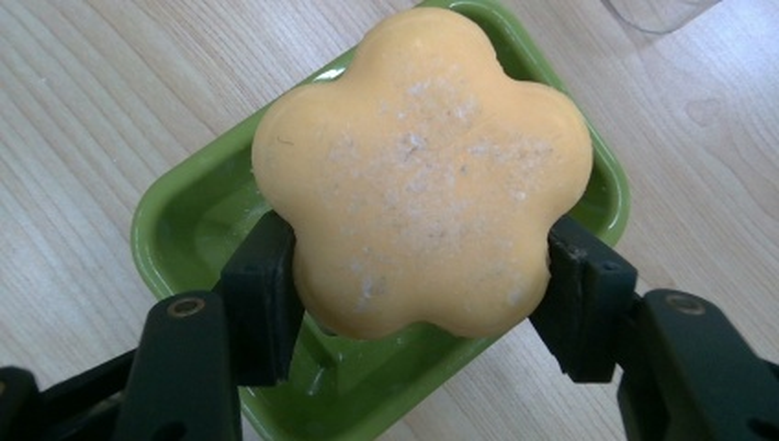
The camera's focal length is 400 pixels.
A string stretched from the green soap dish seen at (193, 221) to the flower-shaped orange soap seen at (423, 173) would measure 8.1 cm.
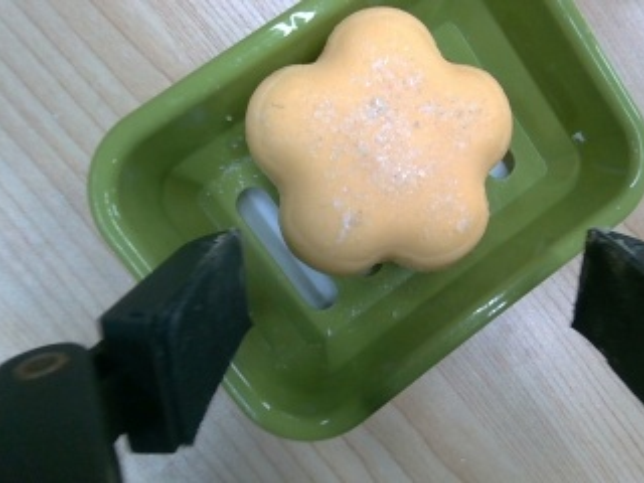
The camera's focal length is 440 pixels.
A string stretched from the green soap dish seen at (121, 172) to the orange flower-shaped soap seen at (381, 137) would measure 6.0 cm.
